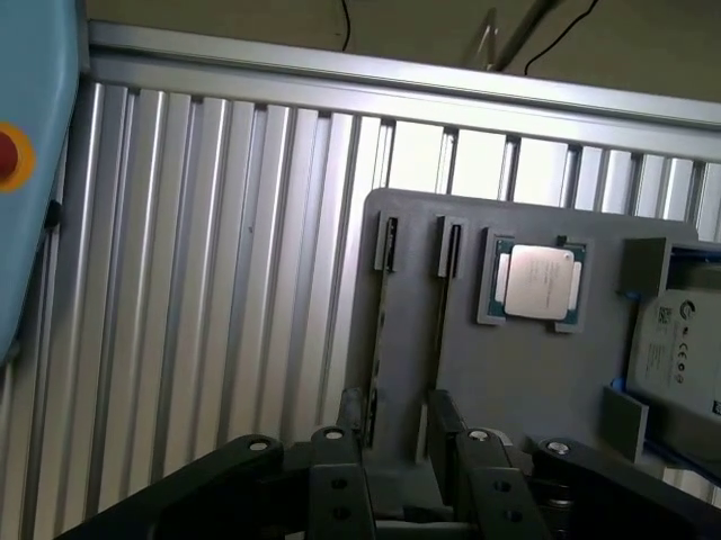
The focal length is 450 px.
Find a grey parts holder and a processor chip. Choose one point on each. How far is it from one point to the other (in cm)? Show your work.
Grey parts holder: at (522, 377), depth ~ 27.5 cm
Processor chip: at (539, 281), depth ~ 26.0 cm
Gap in the image plane ~ 6.0 cm
Depth gap = 27.5 - 26.0 = 1.5 cm
Total distance = sqrt(gap in the image plane**2 + depth gap**2) = sqrt(6.0**2 + 1.5**2) = 6.2 cm
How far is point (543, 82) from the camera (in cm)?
27.6
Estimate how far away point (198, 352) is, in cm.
28.3
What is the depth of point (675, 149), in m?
0.279
